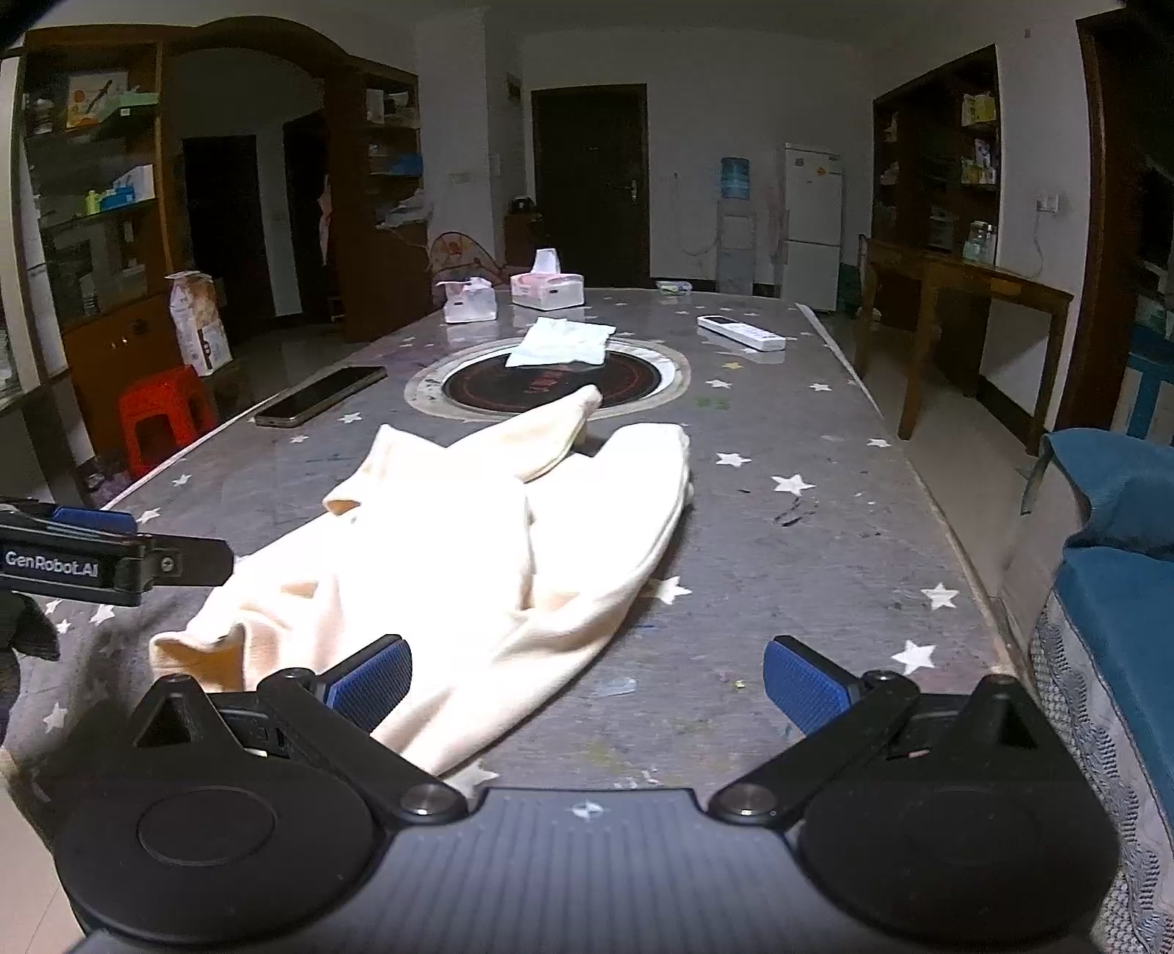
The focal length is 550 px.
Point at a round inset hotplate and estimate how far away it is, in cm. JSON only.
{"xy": [470, 385], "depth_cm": 56.3}
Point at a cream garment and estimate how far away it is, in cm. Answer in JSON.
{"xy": [503, 551], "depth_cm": 24.6}
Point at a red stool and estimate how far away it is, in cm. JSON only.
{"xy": [173, 395], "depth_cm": 148.0}
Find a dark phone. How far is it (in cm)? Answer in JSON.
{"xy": [295, 409], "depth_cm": 50.8}
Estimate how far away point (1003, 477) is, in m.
1.701
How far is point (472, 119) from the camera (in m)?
3.339
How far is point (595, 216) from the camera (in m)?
4.323
